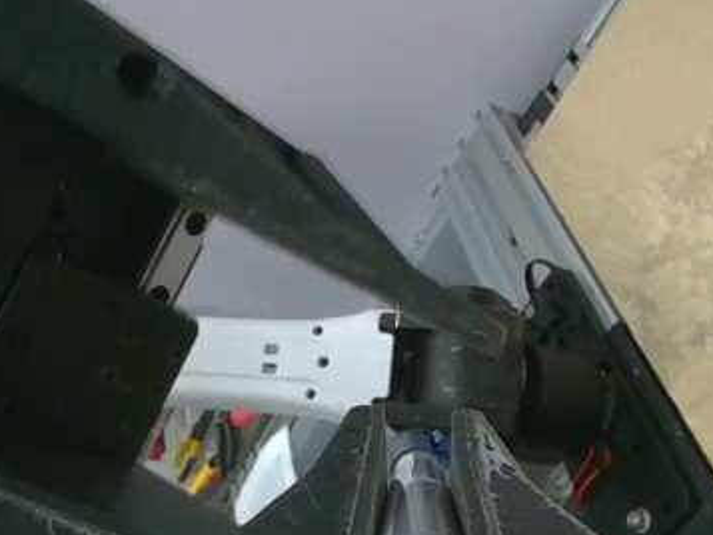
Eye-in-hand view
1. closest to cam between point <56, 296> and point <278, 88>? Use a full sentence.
Comparing point <56, 296> with point <278, 88>, the nearer to the camera is point <56, 296>.
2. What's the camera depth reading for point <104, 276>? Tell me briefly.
The distance between the lens and point <104, 276> is 18.5 centimeters.
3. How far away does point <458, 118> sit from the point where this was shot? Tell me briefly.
Measured from the camera, point <458, 118> is 72.3 centimeters away.
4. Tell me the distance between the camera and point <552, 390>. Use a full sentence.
The distance between the camera and point <552, 390> comes out to 48.4 centimeters.
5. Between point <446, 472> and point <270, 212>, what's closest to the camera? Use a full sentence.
Between point <446, 472> and point <270, 212>, the lens is nearest to point <446, 472>.
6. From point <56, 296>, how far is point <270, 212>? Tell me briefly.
Straight-line distance, point <56, 296> to point <270, 212>: 4.9 centimeters.
